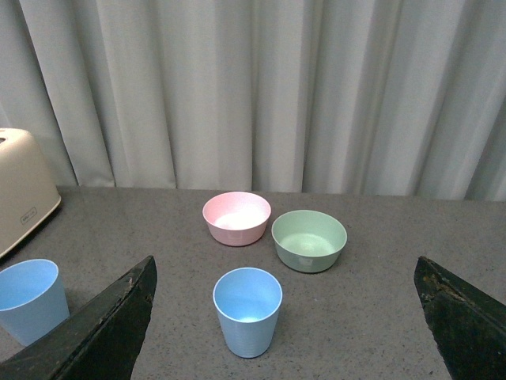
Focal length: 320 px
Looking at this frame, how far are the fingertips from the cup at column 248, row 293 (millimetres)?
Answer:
312
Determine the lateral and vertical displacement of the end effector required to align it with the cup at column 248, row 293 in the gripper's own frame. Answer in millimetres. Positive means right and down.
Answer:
[-15, 236]
